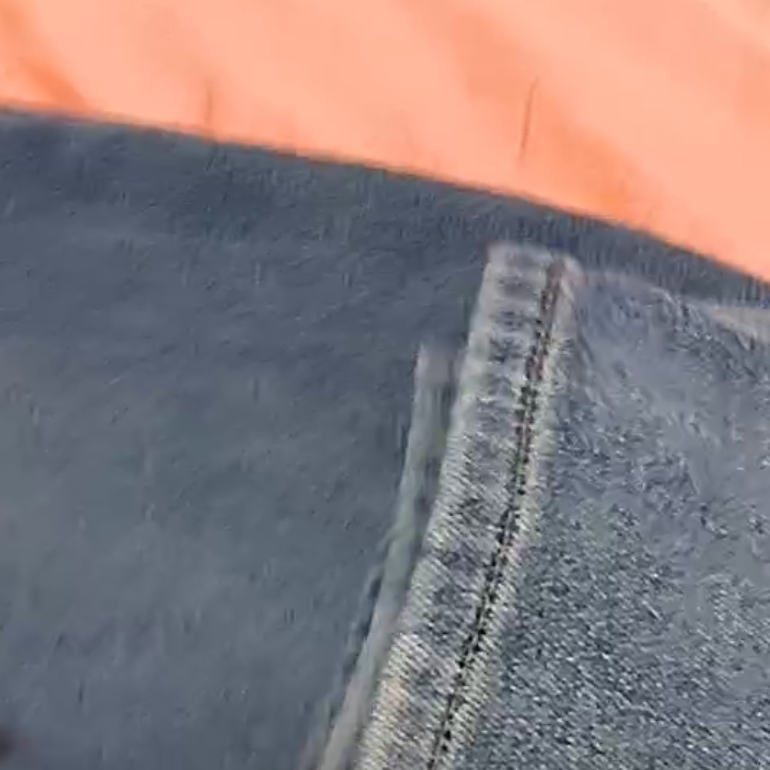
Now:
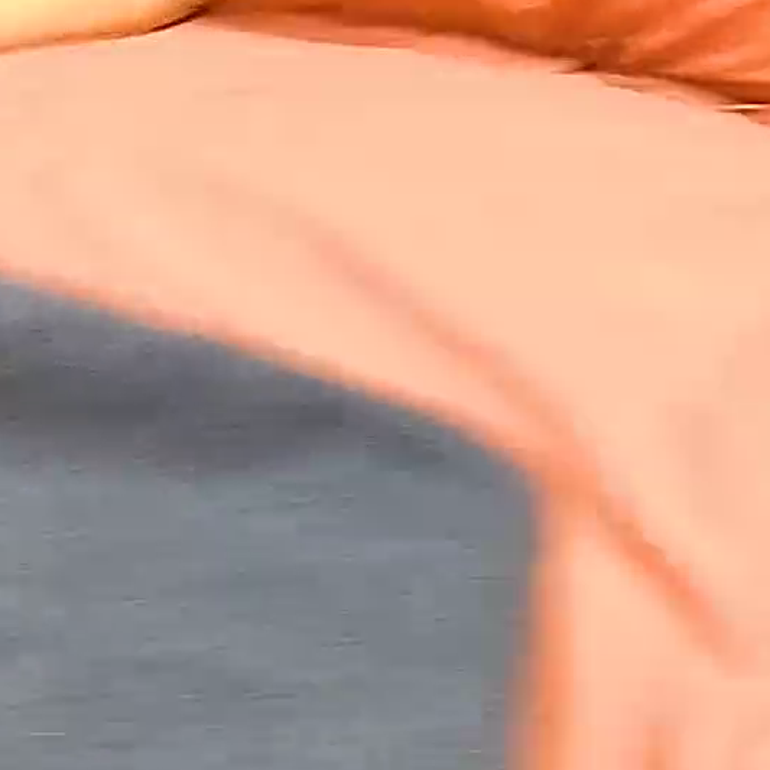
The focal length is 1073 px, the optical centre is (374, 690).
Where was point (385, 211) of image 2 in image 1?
out of view
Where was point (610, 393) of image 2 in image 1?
out of view
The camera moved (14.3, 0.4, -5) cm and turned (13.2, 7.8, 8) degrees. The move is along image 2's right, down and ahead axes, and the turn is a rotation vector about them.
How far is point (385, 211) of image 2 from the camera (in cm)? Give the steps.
Match in image 1: out of view, so can't triangulate
Estimated depth ≈ 46.0 cm
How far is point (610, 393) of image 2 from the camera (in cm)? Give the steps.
Match in image 1: out of view, so can't triangulate
Estimated depth ≈ 39.0 cm
